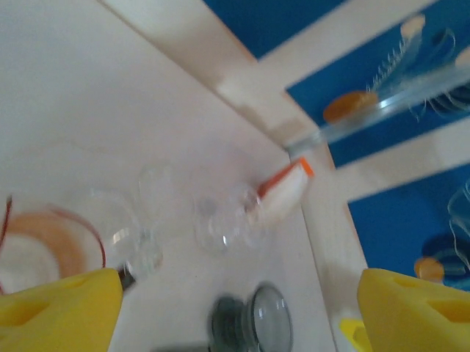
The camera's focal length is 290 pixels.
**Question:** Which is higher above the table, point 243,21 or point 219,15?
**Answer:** point 243,21

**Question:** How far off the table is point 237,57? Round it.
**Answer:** around 10 cm

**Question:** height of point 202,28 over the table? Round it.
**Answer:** around 9 cm

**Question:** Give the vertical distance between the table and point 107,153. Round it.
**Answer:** around 0 cm

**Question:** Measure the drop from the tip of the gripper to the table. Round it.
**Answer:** around 25 cm

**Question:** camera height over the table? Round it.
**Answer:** around 31 cm

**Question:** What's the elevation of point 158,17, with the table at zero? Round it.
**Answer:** around 4 cm

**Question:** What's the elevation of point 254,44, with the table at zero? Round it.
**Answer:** around 14 cm

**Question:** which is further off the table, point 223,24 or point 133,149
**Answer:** point 223,24

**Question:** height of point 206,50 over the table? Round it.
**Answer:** around 6 cm

